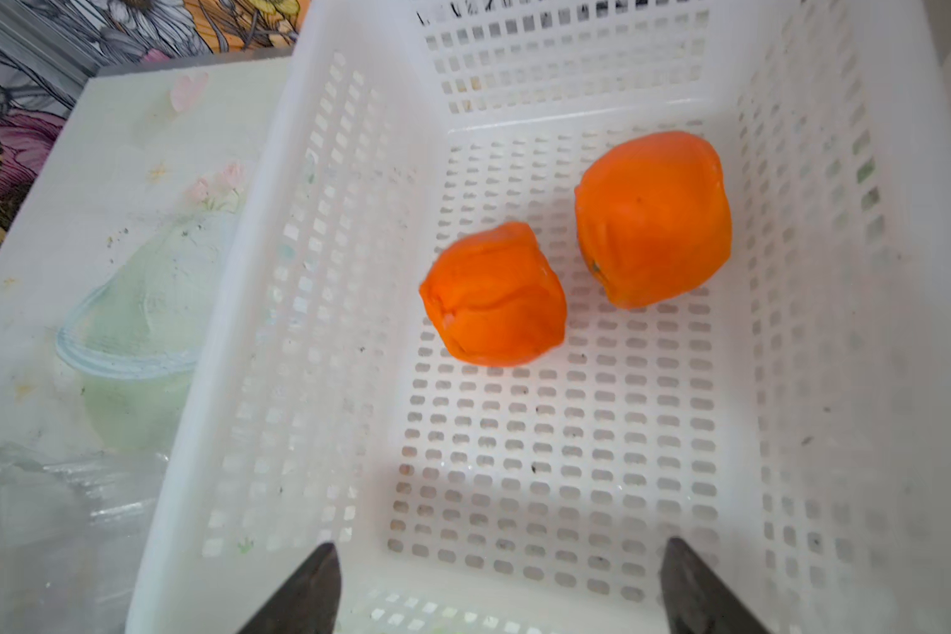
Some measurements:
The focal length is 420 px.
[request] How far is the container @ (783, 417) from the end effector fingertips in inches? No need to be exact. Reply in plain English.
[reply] I'd put it at 6 inches.
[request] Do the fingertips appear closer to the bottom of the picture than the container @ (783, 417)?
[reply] Yes.
